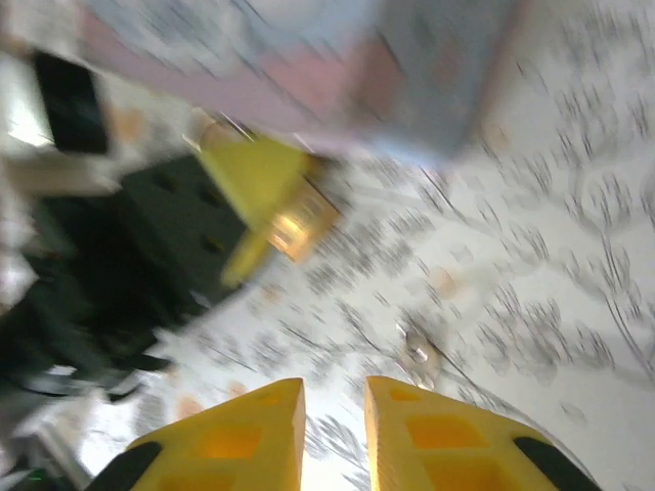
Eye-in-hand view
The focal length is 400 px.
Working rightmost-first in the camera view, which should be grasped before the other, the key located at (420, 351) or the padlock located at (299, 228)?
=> the key
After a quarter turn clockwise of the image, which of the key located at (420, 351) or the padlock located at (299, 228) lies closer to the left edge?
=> the key
